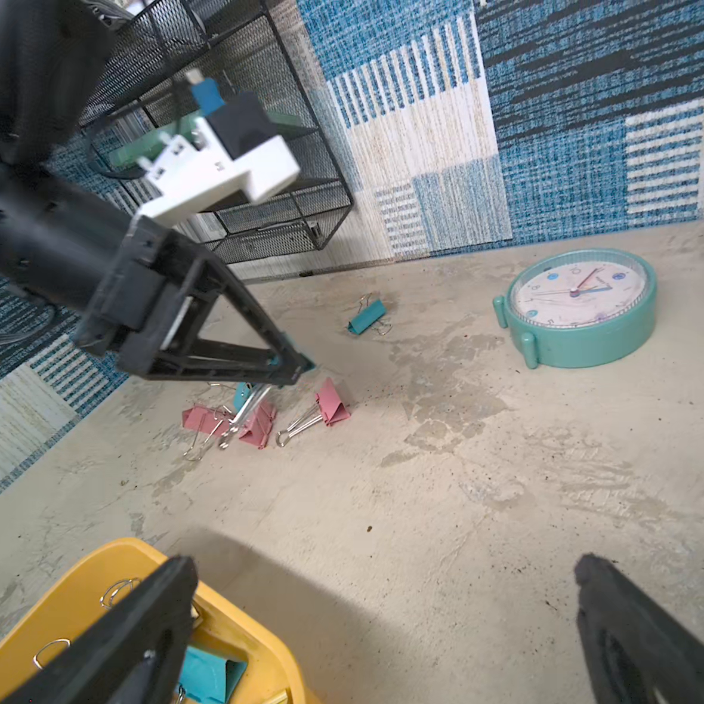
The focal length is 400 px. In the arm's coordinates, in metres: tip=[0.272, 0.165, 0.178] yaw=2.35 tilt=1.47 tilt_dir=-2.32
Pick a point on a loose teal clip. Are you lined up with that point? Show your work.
Loose teal clip: at (367, 318)
Going straight down, the gripper lands: below the picture
Error right in the picture ~ -0.078 m
Error up in the picture ~ 0.413 m
Picture right, in the arm's axes = (cos(yaw), sin(yaw)) = (cos(2.35), sin(2.35)) = (-0.703, 0.711)
Picture up, in the arm's axes = (-sin(yaw), cos(yaw)) = (-0.711, -0.703)
Move = error right * picture right + error up * picture up = -0.078 * (-0.703, 0.711) + 0.413 * (-0.711, -0.703) = (-0.239, -0.346) m
Target = tip + move = (0.272, 0.165) + (-0.239, -0.346) = (0.033, -0.181) m
Distance to move = sqrt((-0.239)**2 + (-0.346)**2) = 0.421 m
Lined up (within 0.02 m)? 0.421 >= 0.02, so no
